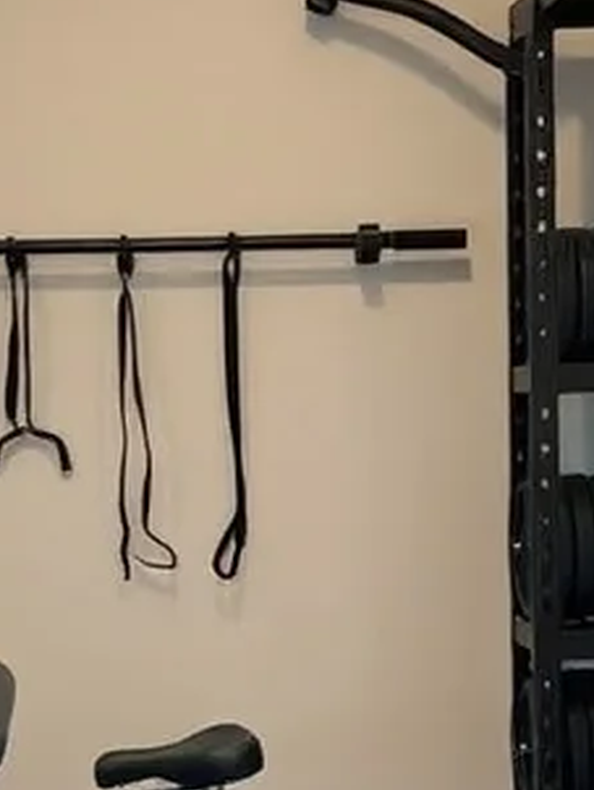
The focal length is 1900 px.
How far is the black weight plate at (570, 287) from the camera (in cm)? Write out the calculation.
Opposite edges: (568, 228), (570, 362)
Actual size ≈ 21.0 cm
Apparent size = sqrt((570 - 568)^2 + (362 - 228)^2) = 134 px
Depth = focal length * actual size / apparent size = 1900 * 21.0 / 134 = 297.8 cm
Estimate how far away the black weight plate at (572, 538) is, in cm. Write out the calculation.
Opposite edges: (574, 474), (574, 618)
Actual size ≈ 22.7 cm
Apparent size = 618 - 474 = 144 px
Depth = focal length * actual size / apparent size = 1900 * 22.7 / 144 = 299.5 cm
